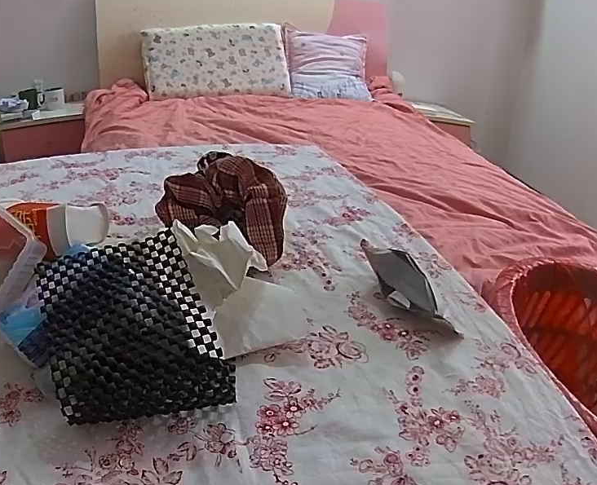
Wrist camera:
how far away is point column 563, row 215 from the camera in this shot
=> 1.422 m
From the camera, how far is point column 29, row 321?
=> 0.227 m
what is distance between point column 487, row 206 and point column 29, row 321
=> 1.325 m
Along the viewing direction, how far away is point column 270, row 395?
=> 0.245 m
